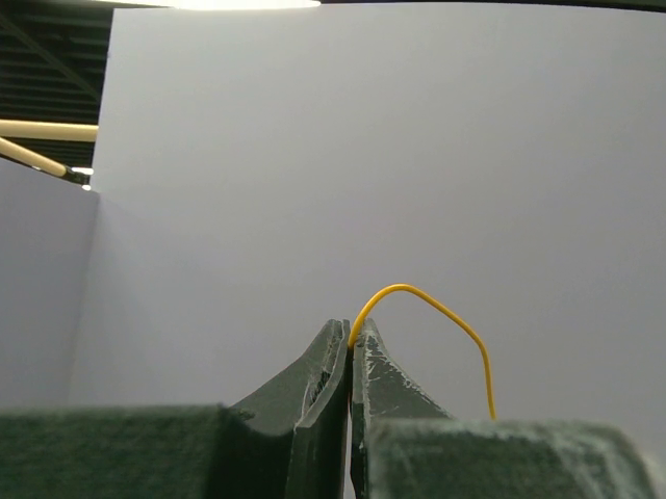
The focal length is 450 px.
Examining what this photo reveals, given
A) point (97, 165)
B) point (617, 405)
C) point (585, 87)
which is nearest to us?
point (617, 405)

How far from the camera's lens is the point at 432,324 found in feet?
1.880

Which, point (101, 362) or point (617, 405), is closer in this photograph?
point (617, 405)

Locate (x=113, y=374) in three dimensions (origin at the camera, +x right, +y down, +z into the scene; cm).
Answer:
(-28.8, 16.6, 61.9)

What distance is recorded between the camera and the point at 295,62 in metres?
0.650

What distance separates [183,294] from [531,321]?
46.2 centimetres

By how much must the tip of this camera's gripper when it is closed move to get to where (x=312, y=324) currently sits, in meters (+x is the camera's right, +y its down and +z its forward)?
(-0.032, 0.073, 0.444)

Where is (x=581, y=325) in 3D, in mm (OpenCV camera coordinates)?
(321, 99, 547)

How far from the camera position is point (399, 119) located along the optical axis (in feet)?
2.020

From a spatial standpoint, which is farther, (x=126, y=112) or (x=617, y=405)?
(x=126, y=112)

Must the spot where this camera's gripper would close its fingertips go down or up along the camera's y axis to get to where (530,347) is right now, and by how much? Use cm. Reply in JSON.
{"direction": "down", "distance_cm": 10.0}

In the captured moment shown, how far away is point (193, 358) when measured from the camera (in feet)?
1.991

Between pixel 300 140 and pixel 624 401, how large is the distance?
1.799 ft

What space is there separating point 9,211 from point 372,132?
1.485 feet

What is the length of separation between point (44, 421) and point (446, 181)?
596 millimetres

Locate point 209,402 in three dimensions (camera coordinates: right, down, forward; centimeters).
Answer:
(-15.8, 19.9, 59.4)

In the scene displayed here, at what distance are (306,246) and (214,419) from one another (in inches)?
22.65

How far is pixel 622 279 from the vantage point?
54.8cm

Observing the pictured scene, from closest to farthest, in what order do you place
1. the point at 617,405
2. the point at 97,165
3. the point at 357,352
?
1. the point at 357,352
2. the point at 617,405
3. the point at 97,165

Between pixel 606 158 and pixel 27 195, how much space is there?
0.743 meters

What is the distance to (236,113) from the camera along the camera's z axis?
651mm

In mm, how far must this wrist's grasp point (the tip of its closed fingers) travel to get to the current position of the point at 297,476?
98

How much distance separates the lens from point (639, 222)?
0.555 meters

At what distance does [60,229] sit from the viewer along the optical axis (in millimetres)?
621

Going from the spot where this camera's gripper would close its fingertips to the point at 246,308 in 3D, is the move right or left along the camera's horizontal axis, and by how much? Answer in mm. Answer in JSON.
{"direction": "left", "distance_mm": 121}

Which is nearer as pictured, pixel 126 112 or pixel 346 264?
pixel 346 264

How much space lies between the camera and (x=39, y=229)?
1.955 feet
